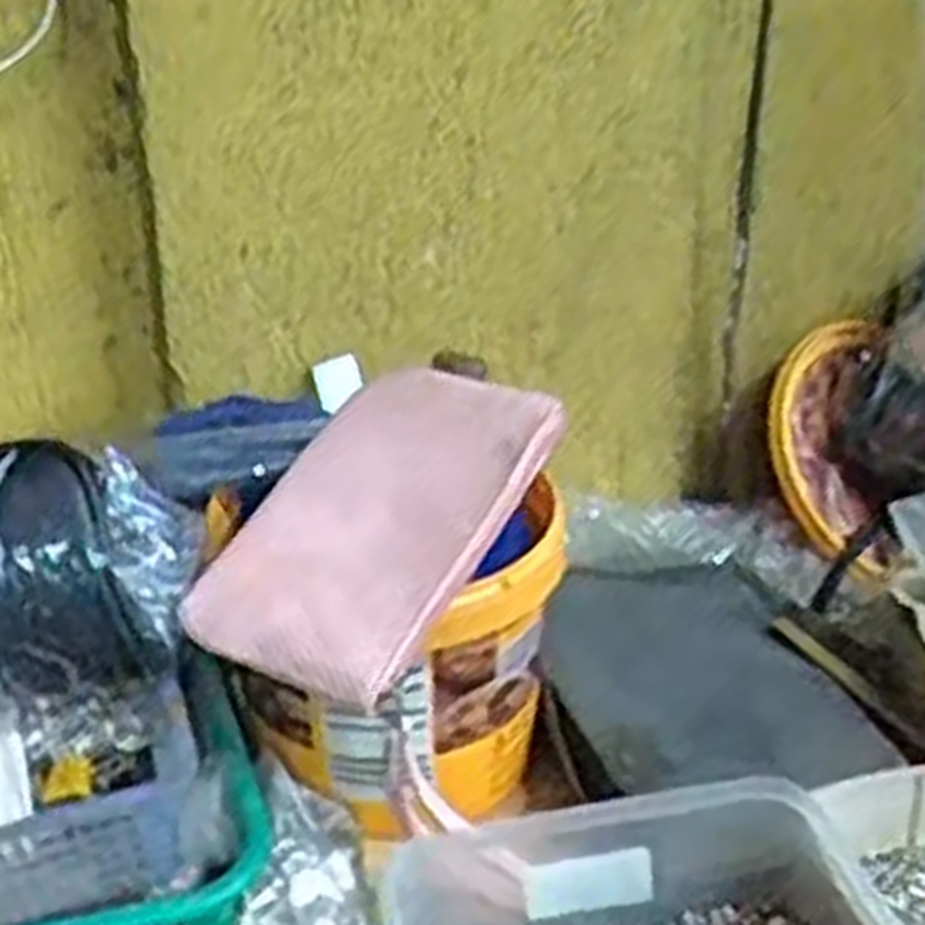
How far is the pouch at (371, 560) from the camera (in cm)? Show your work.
Edge pixels: (494, 384), (262, 674)
Real span ≈ 17.8 cm
Apparent span = sqrt((494 - 262)^2 + (674 - 384)^2) = 371 px
Focal length ≈ 1480 px
Depth = focal length * real span / apparent span = 1480 * 17.8 / 371 = 71.0 cm
